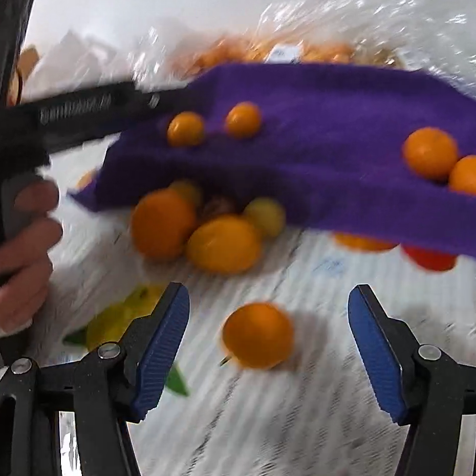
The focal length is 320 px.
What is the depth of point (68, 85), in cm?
52.9
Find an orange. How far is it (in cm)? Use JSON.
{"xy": [257, 334], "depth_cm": 12.6}
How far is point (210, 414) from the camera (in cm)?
12.0
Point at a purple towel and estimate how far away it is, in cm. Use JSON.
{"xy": [325, 152], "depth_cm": 25.0}
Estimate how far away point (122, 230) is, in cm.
22.1
